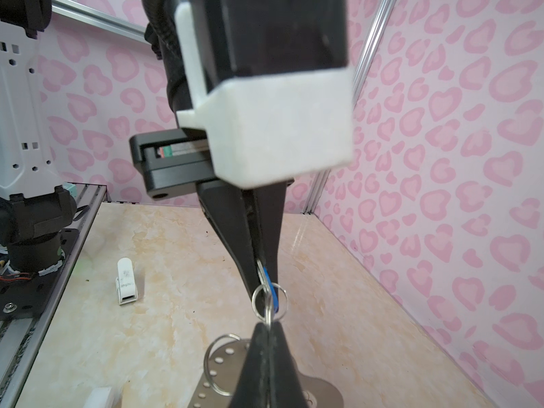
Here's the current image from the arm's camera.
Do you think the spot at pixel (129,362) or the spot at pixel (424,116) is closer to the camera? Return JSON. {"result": "spot at pixel (129,362)"}
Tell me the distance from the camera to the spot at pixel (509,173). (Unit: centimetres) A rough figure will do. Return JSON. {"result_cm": 46}
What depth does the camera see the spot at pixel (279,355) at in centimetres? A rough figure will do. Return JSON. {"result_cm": 7}
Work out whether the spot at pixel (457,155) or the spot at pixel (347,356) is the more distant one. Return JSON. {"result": "spot at pixel (457,155)"}
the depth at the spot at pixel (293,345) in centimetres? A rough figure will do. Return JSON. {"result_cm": 41}
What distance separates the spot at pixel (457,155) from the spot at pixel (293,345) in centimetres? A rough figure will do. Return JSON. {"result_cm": 54}
